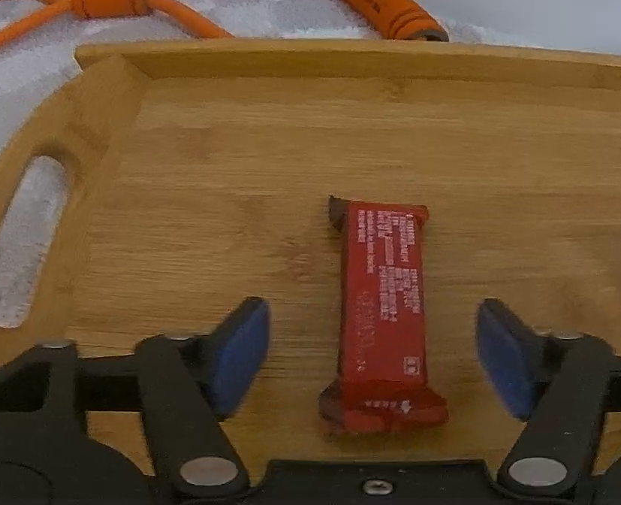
Relative to the camera, the spot at pixel (212, 445) sits at a depth of 7.2 cm.
The spot at pixel (320, 331) and the spot at pixel (213, 458) differ in depth, and the closer of them is the spot at pixel (213, 458).
The spot at pixel (431, 35) appears at a camera distance of 29.6 cm.
A straight line from the spot at pixel (431, 35) to the spot at pixel (195, 313) would be 21.0 cm long.
Checking the spot at pixel (195, 313) against the spot at pixel (19, 45), the one with less depth is the spot at pixel (195, 313).
